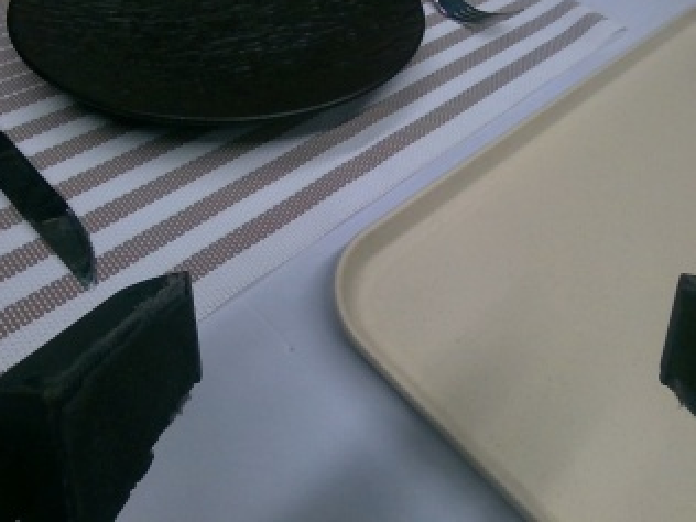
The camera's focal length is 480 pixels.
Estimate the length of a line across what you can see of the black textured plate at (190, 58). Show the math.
Physical span ≈ 17.4 cm
Edge pixels: (23, 58), (410, 58)
Span in the image = 410 - 23 = 387 px
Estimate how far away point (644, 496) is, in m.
0.150
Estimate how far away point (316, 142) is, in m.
0.231
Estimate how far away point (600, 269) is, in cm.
20.1
